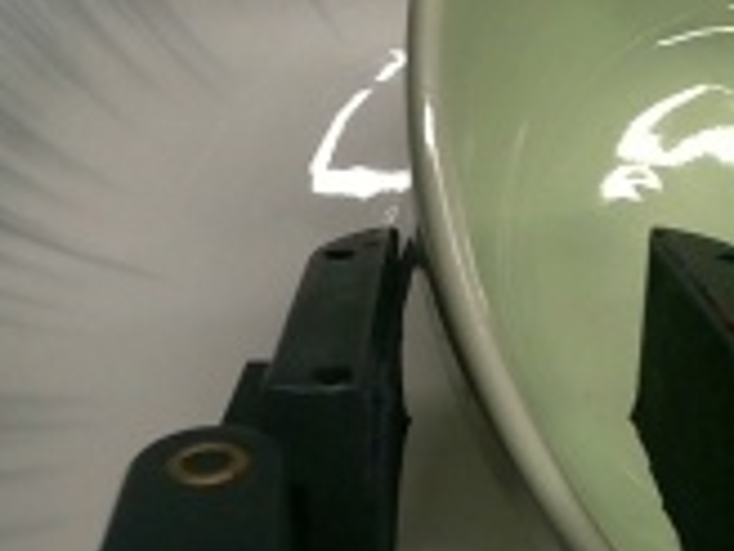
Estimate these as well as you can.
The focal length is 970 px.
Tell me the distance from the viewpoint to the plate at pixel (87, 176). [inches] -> approximately 4.9 inches
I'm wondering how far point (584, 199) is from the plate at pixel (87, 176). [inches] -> approximately 2.6 inches
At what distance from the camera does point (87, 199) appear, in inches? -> approximately 4.9 inches
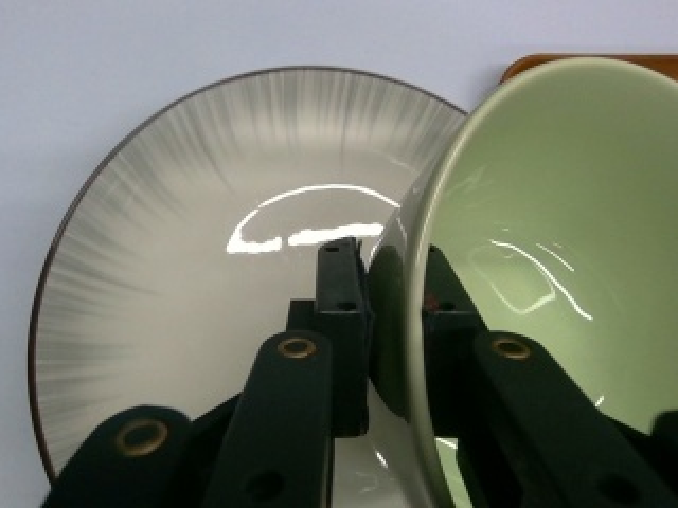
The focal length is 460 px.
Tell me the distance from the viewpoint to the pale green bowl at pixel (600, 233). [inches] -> approximately 5.7 inches
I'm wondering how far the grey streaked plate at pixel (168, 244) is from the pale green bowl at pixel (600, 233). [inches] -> approximately 5.4 inches
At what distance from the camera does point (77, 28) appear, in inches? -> approximately 6.8 inches
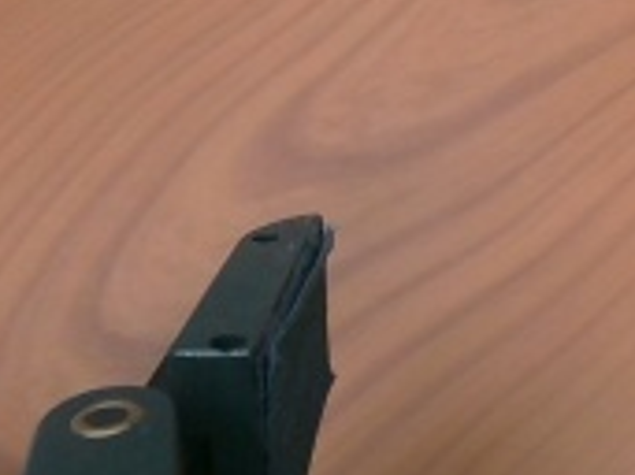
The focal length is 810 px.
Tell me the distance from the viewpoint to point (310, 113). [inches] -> approximately 7.0 inches
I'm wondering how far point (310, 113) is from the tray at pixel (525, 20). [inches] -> approximately 2.1 inches
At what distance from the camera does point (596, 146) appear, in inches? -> approximately 6.6 inches
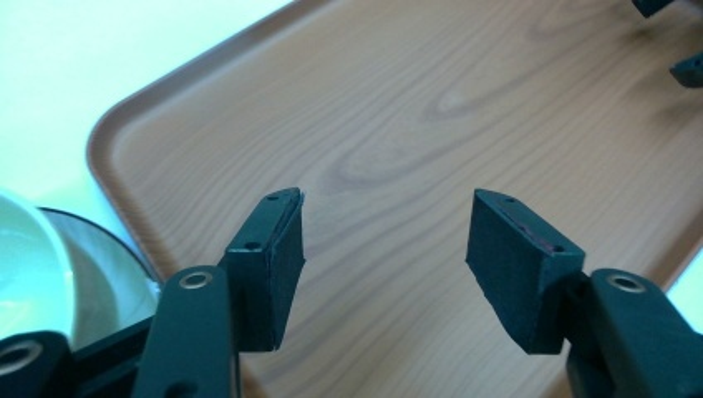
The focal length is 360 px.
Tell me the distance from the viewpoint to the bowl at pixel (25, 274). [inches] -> approximately 6.2 inches
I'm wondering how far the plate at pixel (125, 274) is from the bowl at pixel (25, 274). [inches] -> approximately 1.7 inches
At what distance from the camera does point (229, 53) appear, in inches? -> approximately 9.0 inches
